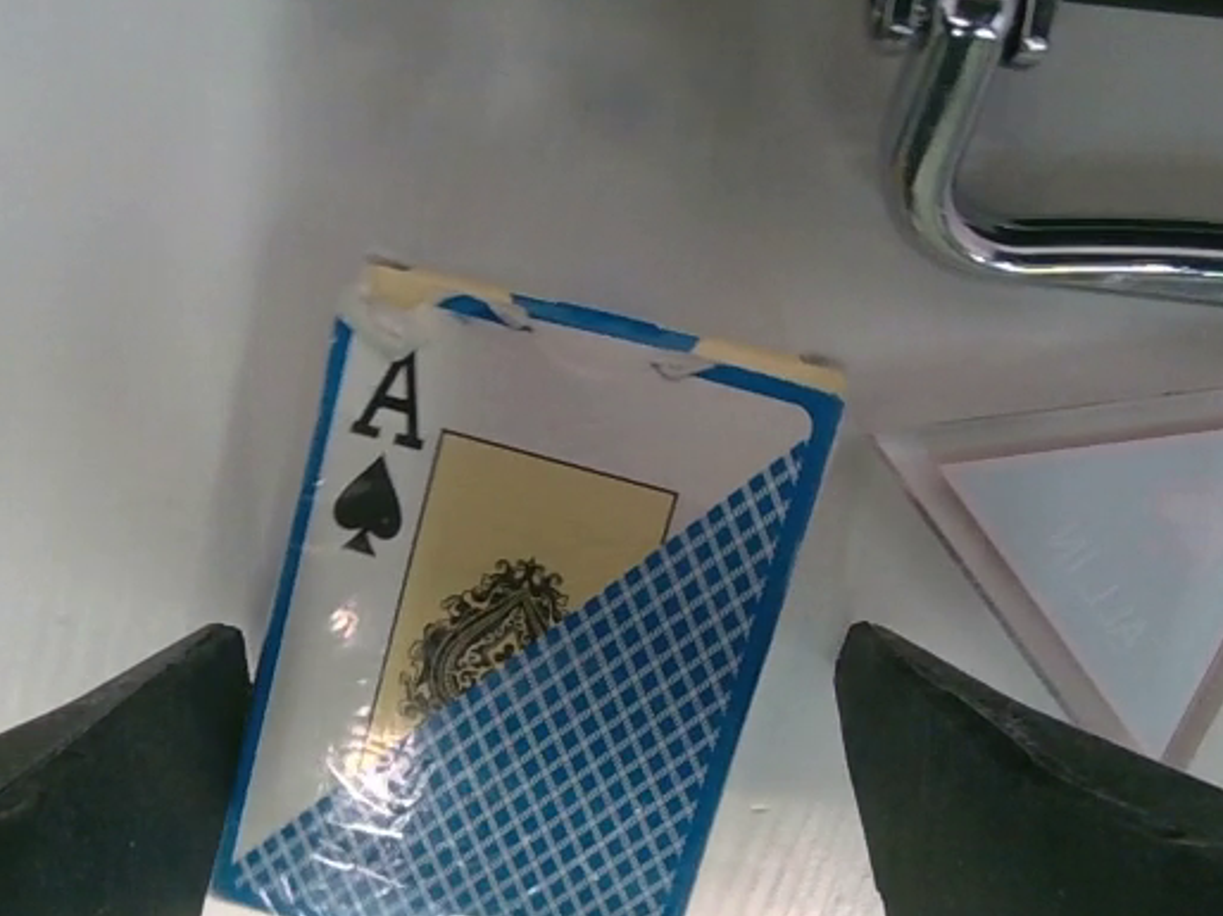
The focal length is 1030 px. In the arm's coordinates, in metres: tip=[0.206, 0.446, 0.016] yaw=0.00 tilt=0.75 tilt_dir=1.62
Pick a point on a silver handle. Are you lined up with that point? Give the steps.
Silver handle: pixel (1181, 253)
Where the gripper would land if lowered vertically: (544, 642)
Gap right in the picture ≈ 0.087 m
Gap up in the picture ≈ 0.055 m
Picture right, in the arm's axes = (cos(yaw), sin(yaw)) = (cos(0.00), sin(0.00)) = (1.000, 0.000)
Picture up, in the arm's axes = (-sin(yaw), cos(yaw)) = (0.000, 1.000)
Move = gap right · picture right + gap up · picture up = 0.087 · (1.000, 0.000) + 0.055 · (0.000, 1.000) = (0.087, 0.055) m
Target = tip + move = (0.206, 0.446) + (0.087, 0.055) = (0.293, 0.501) m
Length of the move = √(0.087² + 0.055²) = 0.103 m
Lined up (within 0.02 m)? 0.103 ≥ 0.02, so no
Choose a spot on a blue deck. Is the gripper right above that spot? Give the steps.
Blue deck: pixel (562, 788)
Where the gripper would land if lowered vertically: (544, 642)
Gap right in the picture ≈ 0.003 m
Gap up in the picture ≈ -0.022 m
Picture right, in the arm's axes = (cos(yaw), sin(yaw)) = (cos(0.00), sin(0.00)) = (1.000, 0.000)
Picture up, in the arm's axes = (-sin(yaw), cos(yaw)) = (0.000, 1.000)
Move = gap right · picture right + gap up · picture up = 0.003 · (1.000, 0.000) + (-0.022) · (0.000, 1.000) = (0.003, -0.022) m
Target = tip + move = (0.206, 0.446) + (0.003, -0.022) = (0.209, 0.424) m
Length of the move = √(0.003² + (-0.022)²) = 0.022 m
Lined up (within 0.02 m)? 0.022 ≥ 0.02, so no
